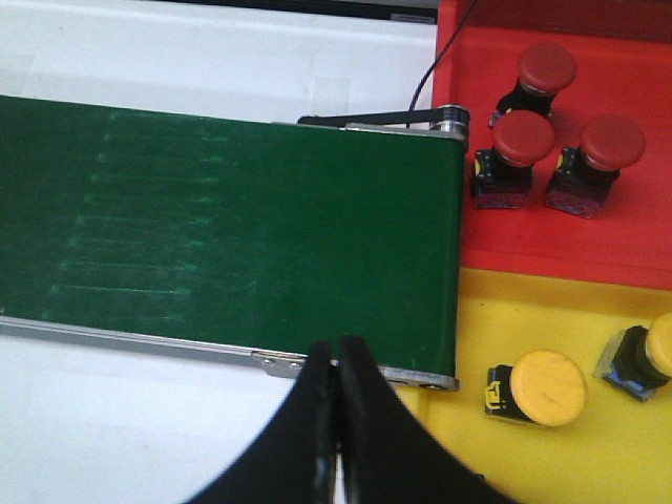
[request] what's the side-to-side gap from the fingers to the red tray @ (622,246)
In cm, please. Format: JSON Positive means left.
[reply] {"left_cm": -20.2}
[request] Give me the depth of the cap @ (547,380). In cm, please. Format: JSON
[reply] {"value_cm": 26.5}
[request] Lateral offset direction of the yellow tray @ (610,457) relative to the TCP: left or right? Format: JSON
[reply] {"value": "right"}
[request] Would the red tray @ (622,246) remain out ahead of the end effector after it moves 60 centimetres forward? Format: JSON
[reply] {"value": false}
[request] Give me the side offset to the cap @ (547,380), measured from the fingertips. In cm, please. Format: JSON Positive means left.
[reply] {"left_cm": -10.6}
